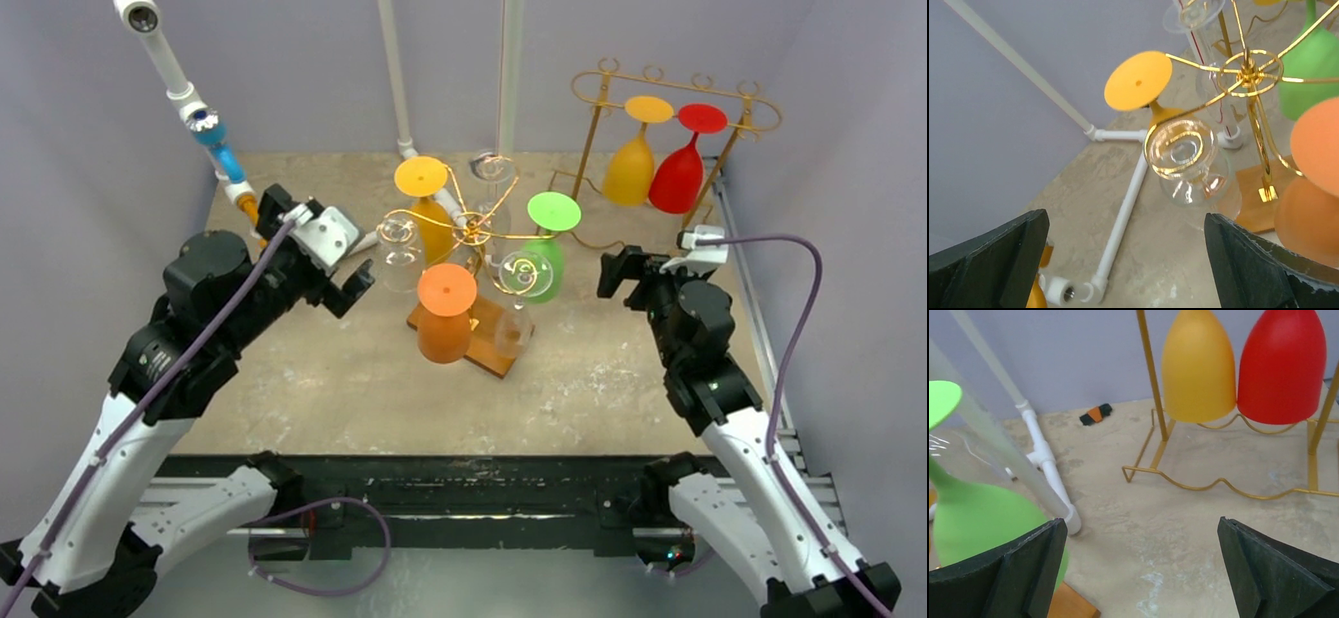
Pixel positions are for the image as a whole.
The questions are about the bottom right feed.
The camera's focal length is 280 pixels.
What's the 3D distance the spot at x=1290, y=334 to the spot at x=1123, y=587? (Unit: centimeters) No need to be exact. 36 cm
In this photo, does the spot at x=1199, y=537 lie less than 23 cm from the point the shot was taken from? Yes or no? No.
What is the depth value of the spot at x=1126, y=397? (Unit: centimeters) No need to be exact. I'd estimate 66 cm.
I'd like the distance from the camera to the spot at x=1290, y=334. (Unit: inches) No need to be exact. That's 9 in.
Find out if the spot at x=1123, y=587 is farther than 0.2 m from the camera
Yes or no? Yes.
